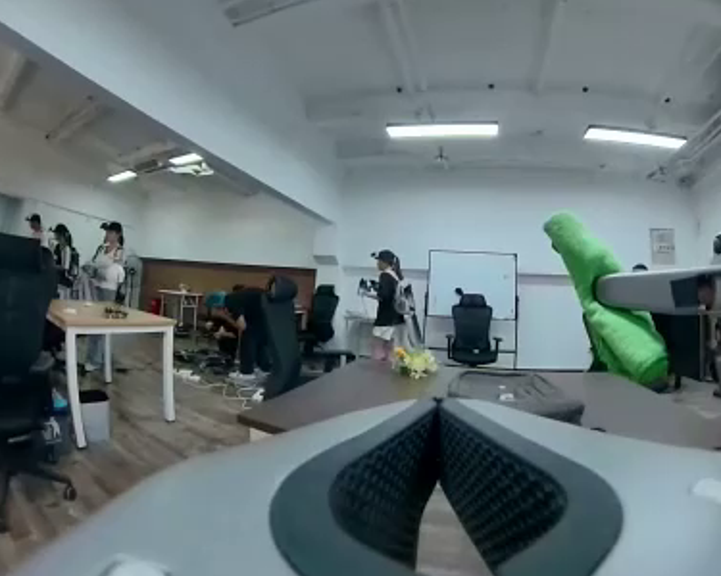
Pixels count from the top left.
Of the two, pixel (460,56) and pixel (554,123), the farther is pixel (554,123).
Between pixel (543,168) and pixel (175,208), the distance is 6.9m.
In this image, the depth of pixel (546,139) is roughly 2.9m.
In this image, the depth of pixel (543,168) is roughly 3.4m.
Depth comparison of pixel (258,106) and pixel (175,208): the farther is pixel (175,208).
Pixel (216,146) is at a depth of 2.3m.
